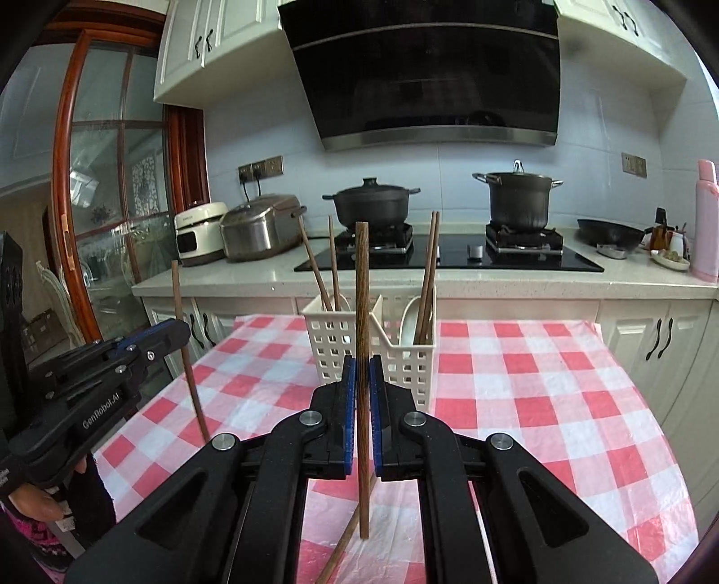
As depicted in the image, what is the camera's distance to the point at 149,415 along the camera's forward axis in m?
0.335

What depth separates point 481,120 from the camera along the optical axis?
758 millimetres

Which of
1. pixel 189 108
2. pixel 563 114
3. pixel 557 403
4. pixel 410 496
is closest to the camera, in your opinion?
pixel 410 496

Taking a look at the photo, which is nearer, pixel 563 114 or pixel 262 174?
pixel 563 114

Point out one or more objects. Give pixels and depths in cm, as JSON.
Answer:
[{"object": "white slotted plastic basket", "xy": [404, 359], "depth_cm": 30.3}, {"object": "checked tablecloth", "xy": [540, 404], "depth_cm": 30.2}]

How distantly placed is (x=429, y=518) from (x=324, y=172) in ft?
3.990

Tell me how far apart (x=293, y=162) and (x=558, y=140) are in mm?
1157

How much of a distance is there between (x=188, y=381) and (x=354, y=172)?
1078 millimetres

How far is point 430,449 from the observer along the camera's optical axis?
6.6 centimetres

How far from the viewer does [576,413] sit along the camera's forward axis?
26.4cm

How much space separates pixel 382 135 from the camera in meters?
0.889

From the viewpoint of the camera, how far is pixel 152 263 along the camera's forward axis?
48.95 inches

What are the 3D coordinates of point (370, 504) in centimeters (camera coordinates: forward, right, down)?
(21.7, 1.0, 20.3)

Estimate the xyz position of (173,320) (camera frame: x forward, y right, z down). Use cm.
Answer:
(15.8, -12.8, 1.5)

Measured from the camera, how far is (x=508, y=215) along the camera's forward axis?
0.673m

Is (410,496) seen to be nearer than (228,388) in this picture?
Yes

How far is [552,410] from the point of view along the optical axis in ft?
0.930

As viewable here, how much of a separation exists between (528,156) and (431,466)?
1189mm
